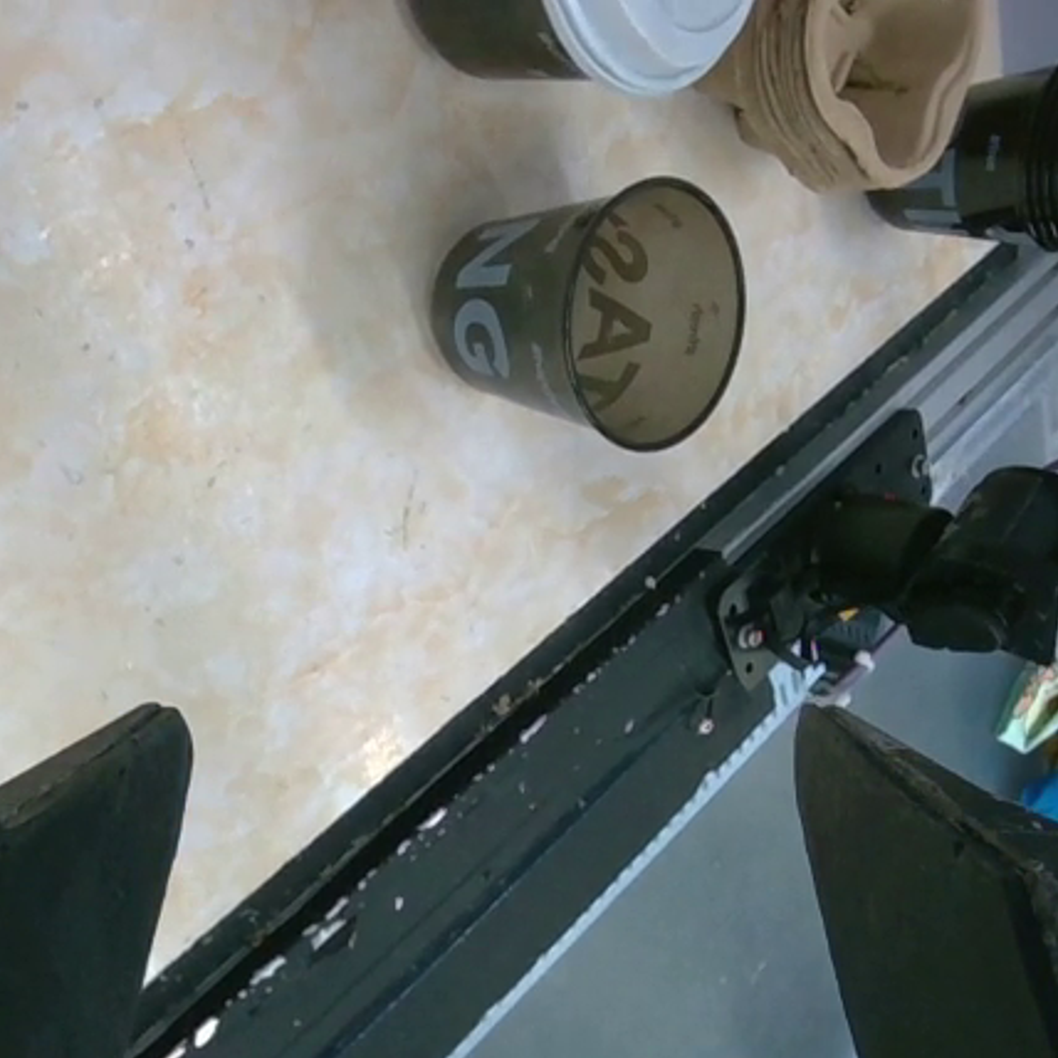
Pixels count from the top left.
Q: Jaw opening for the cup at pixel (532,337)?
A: For the cup at pixel (532,337), the width is 108 millimetres.
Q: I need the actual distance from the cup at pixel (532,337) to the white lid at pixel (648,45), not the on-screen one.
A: The real-world distance between the cup at pixel (532,337) and the white lid at pixel (648,45) is approximately 92 millimetres.
